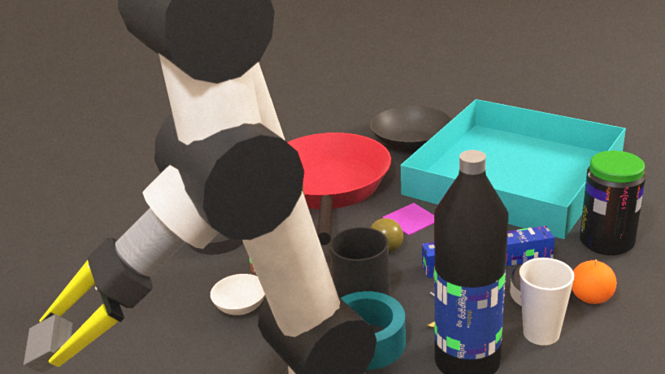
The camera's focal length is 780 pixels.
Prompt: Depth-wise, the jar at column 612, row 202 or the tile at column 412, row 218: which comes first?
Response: the jar

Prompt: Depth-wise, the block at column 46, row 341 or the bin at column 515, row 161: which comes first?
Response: the block

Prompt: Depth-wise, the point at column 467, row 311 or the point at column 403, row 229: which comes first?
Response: the point at column 467, row 311

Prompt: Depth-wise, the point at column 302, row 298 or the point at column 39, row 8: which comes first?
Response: the point at column 302, row 298

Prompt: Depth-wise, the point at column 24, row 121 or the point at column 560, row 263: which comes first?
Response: the point at column 560, row 263

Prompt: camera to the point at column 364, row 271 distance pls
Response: 110.8 cm

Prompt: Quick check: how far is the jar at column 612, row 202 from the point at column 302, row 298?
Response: 57.3 cm

